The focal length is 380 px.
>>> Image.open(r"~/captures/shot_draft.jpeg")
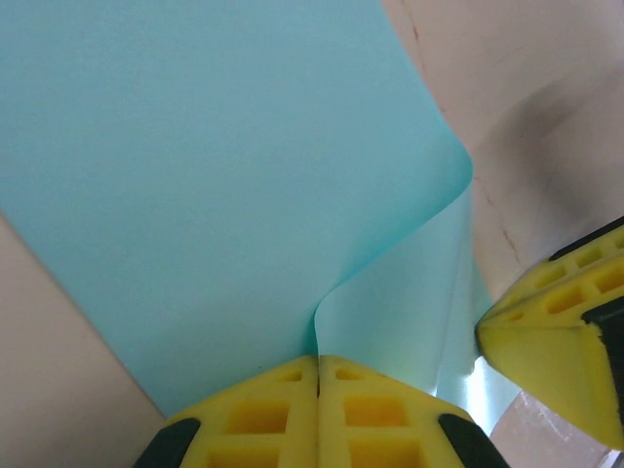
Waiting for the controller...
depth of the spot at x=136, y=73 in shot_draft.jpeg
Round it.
About 3 inches from the camera.
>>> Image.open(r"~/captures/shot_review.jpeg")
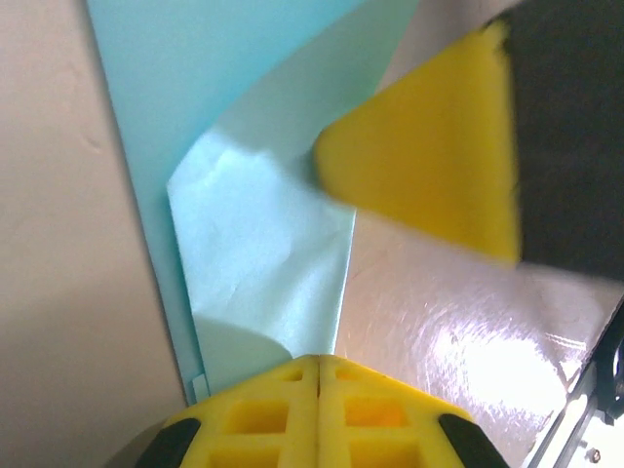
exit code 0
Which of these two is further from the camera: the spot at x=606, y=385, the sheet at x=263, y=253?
That's the spot at x=606, y=385.
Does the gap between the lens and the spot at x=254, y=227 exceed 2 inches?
yes
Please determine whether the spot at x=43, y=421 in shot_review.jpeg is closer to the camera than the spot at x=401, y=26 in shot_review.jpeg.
yes
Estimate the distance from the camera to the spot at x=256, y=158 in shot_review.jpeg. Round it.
That's 3 inches.
